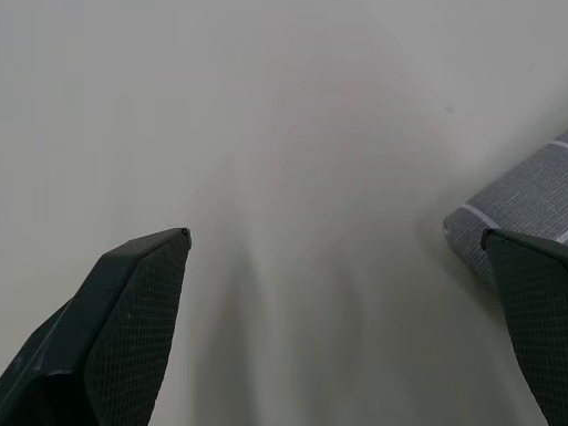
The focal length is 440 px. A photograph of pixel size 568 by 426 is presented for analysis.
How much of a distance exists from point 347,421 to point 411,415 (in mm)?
16

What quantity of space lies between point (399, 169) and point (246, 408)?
3.52 inches

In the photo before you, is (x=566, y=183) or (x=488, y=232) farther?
(x=566, y=183)

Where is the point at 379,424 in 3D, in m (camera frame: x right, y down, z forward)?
(0.023, 0.052, 0.108)

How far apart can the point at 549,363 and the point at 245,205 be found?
10.0 cm

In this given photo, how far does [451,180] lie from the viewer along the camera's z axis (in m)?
0.144

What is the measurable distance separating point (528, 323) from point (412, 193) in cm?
6.8

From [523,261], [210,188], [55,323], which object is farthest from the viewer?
[210,188]

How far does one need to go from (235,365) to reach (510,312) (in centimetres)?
7.1

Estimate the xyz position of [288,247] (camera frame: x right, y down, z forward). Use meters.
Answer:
(0.002, 0.011, 0.140)

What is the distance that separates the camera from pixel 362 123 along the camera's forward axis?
165mm

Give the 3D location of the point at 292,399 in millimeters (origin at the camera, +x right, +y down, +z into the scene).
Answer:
(2, 49, 115)

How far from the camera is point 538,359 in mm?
78

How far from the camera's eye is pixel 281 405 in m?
0.114

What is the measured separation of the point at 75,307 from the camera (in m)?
0.064

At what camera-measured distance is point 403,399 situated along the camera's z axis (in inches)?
4.31

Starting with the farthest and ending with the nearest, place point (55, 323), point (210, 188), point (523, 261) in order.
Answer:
1. point (210, 188)
2. point (523, 261)
3. point (55, 323)

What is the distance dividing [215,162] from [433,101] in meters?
0.086

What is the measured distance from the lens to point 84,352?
0.058 metres

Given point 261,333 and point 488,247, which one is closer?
point 488,247

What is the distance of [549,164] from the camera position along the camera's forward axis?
0.418ft

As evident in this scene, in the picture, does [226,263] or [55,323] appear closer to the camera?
[55,323]

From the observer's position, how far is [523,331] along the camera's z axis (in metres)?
0.084
